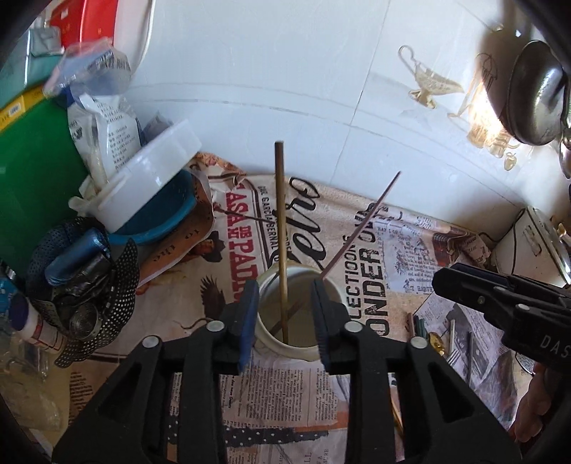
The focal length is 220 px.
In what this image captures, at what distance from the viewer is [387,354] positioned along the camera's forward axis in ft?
0.208

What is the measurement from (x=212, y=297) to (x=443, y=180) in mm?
450

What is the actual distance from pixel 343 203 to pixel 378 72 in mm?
229

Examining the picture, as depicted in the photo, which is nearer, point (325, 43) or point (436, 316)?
point (325, 43)

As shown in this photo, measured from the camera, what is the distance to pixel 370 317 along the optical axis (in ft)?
0.929

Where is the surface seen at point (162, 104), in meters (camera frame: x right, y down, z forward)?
(-0.208, -0.211, 0.281)

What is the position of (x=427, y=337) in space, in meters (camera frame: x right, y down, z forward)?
(0.227, 0.172, 0.268)

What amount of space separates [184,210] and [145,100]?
22.1 cm

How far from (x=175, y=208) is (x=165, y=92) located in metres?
0.199

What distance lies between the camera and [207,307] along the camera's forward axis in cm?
25.4

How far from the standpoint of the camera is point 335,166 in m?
0.356

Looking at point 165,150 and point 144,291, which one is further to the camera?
point 144,291

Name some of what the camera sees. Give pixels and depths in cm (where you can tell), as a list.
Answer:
- green tin (32, 171)
- white box (528, 242)
- black perforated steamer (124, 291): 19.5 cm
- blue bowl (159, 214): 26.4 cm
- metal ladle (535, 96)
- white cup (266, 330): 16.3 cm

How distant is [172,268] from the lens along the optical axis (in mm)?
278

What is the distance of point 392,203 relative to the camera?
15.68 inches

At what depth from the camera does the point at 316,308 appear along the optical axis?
0.315ft

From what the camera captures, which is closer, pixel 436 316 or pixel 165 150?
pixel 165 150

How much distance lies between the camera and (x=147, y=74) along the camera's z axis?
0.775 ft
